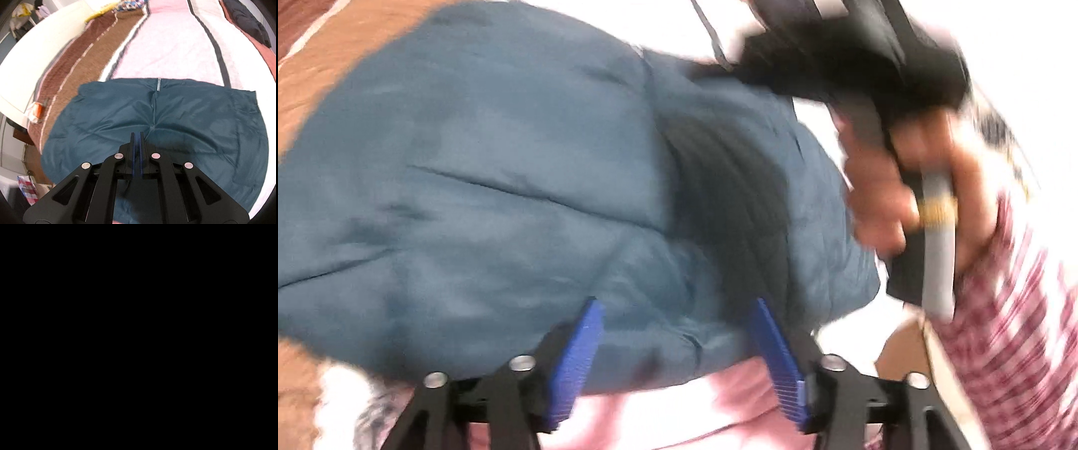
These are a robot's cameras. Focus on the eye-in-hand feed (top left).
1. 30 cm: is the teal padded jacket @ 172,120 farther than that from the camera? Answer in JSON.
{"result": false}
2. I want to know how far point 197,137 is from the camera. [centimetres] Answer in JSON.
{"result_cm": 12.8}
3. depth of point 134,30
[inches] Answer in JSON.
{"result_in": 20.5}
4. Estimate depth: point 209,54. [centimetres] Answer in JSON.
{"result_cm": 26.6}
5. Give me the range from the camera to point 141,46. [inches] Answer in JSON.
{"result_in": 15.7}
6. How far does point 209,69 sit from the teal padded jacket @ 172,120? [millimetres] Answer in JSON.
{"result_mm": 227}
